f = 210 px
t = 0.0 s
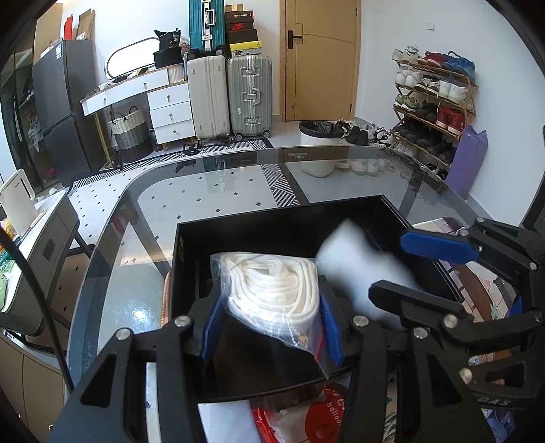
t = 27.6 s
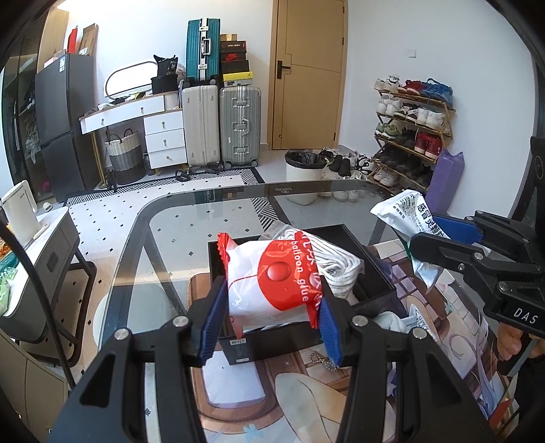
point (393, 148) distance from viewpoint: 1.56 meters
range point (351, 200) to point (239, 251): 0.47 meters
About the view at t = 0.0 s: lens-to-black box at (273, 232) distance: 0.16 meters
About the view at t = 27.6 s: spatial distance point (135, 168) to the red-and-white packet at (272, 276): 1.98 meters
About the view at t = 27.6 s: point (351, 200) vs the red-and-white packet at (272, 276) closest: The red-and-white packet at (272, 276)
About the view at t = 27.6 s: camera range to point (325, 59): 1.80 meters
